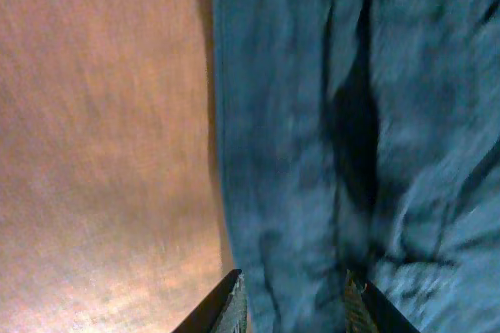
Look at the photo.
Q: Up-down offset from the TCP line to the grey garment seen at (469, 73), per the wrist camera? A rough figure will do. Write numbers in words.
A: Fifty-one millimetres up
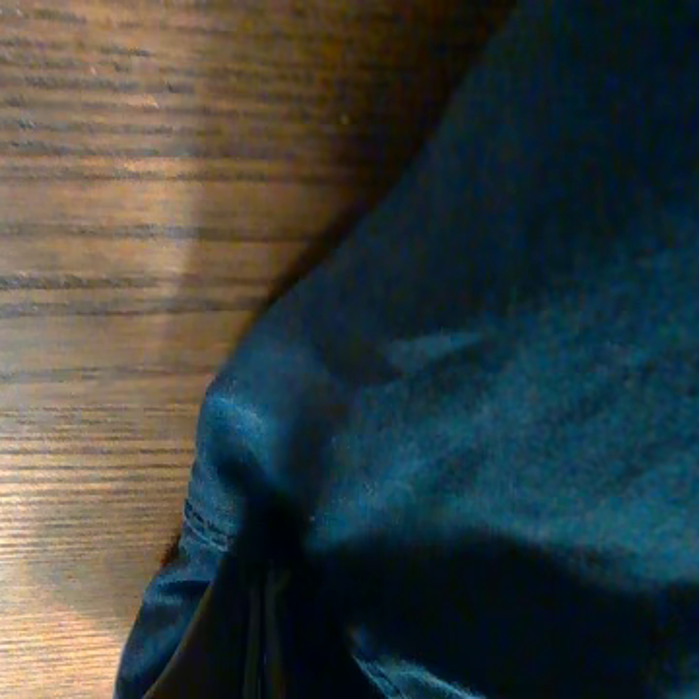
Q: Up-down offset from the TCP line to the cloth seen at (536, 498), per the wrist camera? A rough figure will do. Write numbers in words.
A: Ten millimetres up
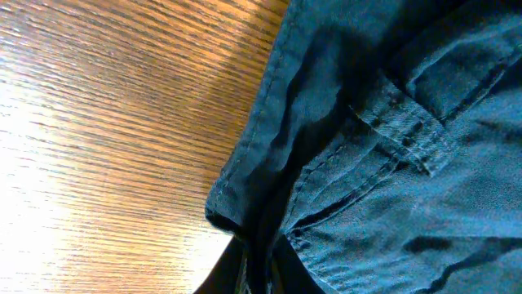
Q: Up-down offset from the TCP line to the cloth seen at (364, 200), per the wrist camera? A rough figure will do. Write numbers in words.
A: Thirteen millimetres up
